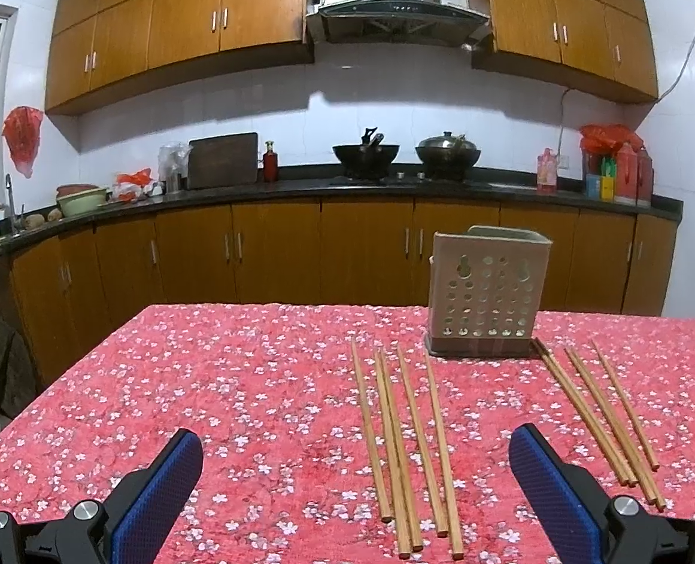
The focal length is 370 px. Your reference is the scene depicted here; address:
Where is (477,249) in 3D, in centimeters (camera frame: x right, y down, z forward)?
(13.5, -3.6, 36.8)

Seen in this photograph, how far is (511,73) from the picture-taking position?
1751 millimetres

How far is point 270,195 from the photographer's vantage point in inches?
58.14

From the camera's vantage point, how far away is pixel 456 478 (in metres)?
0.23

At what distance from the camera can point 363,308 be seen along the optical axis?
55.3 centimetres

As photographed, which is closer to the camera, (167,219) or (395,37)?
(167,219)

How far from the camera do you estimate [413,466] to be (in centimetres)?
25.1

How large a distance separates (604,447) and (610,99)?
2525mm

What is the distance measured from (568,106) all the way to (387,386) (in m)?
2.32

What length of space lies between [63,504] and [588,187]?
2407 mm

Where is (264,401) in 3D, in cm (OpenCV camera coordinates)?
(-8.0, 11.2, 33.1)

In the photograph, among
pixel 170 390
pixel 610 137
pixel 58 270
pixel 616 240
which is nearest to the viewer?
pixel 170 390

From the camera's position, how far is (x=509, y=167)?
6.372ft

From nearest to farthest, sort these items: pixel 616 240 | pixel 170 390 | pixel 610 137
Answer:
pixel 170 390 → pixel 616 240 → pixel 610 137

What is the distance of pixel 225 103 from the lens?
1.88 m

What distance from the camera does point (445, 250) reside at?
1.226 feet

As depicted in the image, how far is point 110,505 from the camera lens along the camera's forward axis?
0.06 metres

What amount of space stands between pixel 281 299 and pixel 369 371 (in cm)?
126.0

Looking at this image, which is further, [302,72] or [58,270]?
[302,72]

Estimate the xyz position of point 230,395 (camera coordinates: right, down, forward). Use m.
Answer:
(-0.116, 0.110, 0.340)

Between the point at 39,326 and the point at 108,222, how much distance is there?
0.61 m

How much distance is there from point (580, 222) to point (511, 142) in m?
0.69

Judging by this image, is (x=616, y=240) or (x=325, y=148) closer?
(x=616, y=240)
